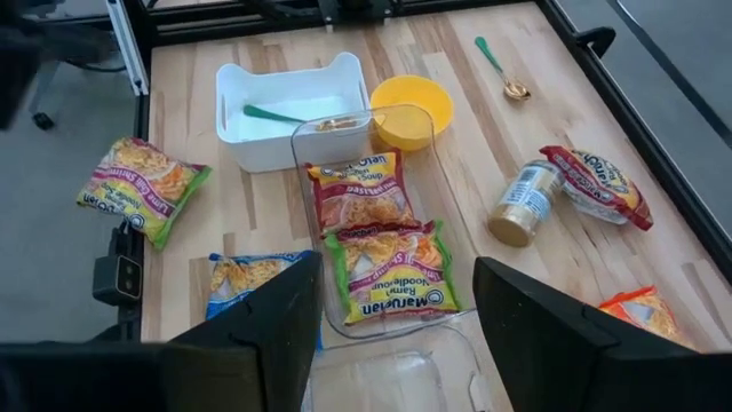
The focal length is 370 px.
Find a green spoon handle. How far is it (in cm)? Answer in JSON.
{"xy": [482, 44], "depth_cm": 66.6}
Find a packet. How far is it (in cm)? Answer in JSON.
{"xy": [141, 187], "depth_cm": 45.0}
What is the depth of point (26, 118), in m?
1.583
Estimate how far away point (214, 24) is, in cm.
64.5
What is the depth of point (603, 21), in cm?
207.2
